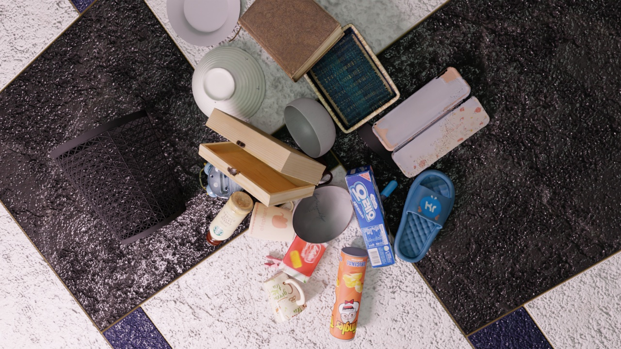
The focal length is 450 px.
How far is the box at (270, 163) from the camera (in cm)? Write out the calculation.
Edge pixels: (206, 123), (317, 184)
Actual size: about 26.5 cm
Size in pixels = sqrt((317 - 206)^2 + (184 - 123)^2) = 127 px
Depth = focal length * actual size / size in pixels = 450 * 26.5 / 127 = 93.9 cm
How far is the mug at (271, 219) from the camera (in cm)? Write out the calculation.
Edge pixels: (249, 224), (295, 233)
Actual size: about 10.8 cm
Size in pixels = sqrt((295 - 249)^2 + (233 - 224)^2) = 47 px
Depth = focal length * actual size / size in pixels = 450 * 10.8 / 47 = 103.4 cm
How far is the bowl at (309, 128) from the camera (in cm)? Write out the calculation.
Edge pixels: (293, 100), (327, 151)
Actual size: about 13.3 cm
Size in pixels = sqrt((327 - 293)^2 + (151 - 100)^2) = 61 px
Depth = focal length * actual size / size in pixels = 450 * 13.3 / 61 = 98.1 cm
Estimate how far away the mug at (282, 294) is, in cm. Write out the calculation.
Edge pixels: (277, 272), (293, 316)
Actual size: about 11.0 cm
Size in pixels = sqrt((293 - 277)^2 + (316 - 272)^2) = 47 px
Depth = focal length * actual size / size in pixels = 450 * 11.0 / 47 = 105.3 cm
